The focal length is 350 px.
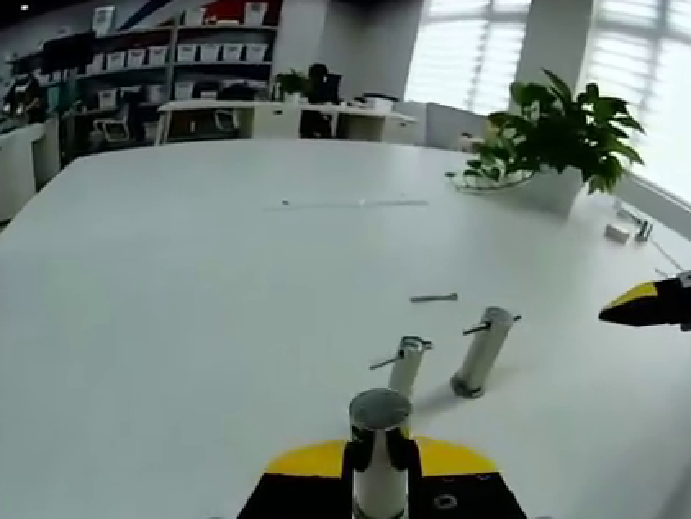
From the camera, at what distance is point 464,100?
3107mm

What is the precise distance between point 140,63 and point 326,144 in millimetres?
4615

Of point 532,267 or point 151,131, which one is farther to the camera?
point 151,131

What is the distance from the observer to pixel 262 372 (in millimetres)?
219

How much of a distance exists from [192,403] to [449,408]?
6.54 inches

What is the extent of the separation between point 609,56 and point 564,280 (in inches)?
100.00

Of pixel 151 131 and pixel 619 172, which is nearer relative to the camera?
pixel 619 172

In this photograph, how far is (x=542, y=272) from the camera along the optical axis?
419 mm

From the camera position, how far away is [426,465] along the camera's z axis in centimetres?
8.0

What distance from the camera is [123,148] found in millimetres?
3455

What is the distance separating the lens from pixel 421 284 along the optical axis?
0.347 m

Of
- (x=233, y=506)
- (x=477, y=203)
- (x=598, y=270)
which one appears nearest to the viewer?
(x=233, y=506)

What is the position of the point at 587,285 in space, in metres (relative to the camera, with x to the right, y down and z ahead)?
(0.341, 0.031, 0.405)

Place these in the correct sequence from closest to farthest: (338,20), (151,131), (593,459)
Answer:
(593,459) < (151,131) < (338,20)

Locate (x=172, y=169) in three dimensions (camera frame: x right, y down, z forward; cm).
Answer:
(-35.7, -19.0, 63.6)

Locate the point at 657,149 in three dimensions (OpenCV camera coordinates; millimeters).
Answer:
(1988, -790, 1488)

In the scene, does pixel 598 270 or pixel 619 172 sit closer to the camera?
pixel 598 270

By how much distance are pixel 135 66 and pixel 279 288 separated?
17.227ft

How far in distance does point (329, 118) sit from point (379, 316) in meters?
3.934

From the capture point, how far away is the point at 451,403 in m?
0.211

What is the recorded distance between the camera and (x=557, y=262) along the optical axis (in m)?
0.458

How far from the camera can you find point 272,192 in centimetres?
54.8

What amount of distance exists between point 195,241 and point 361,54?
212.20 inches
